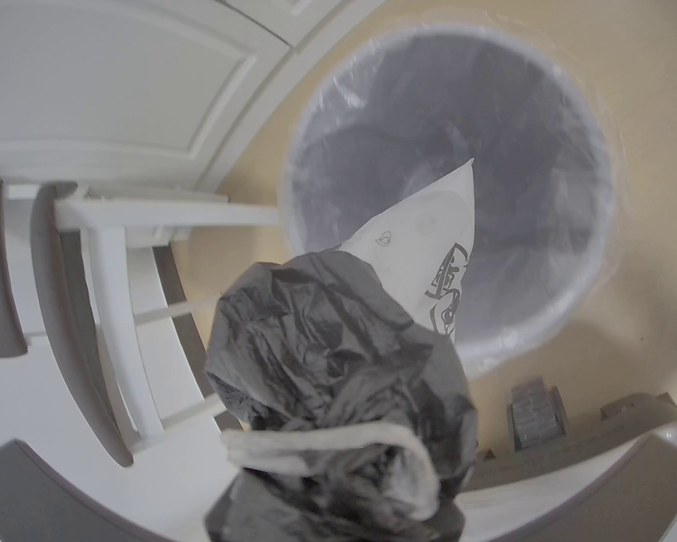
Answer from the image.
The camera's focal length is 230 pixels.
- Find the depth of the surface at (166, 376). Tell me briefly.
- About 73.1 cm from the camera.
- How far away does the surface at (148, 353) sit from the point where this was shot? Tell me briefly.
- About 71.7 cm.
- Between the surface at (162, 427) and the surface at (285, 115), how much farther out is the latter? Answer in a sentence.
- The surface at (285, 115) sits 22.6 cm further back.
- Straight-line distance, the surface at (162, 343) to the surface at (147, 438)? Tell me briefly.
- Estimated: 70.7 cm.
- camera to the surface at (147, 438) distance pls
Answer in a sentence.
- The surface at (147, 438) sits about 22.7 cm away.
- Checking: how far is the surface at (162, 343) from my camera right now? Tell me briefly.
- Looks like 77.5 cm.
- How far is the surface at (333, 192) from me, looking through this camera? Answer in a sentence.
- I'd say 21.0 cm.
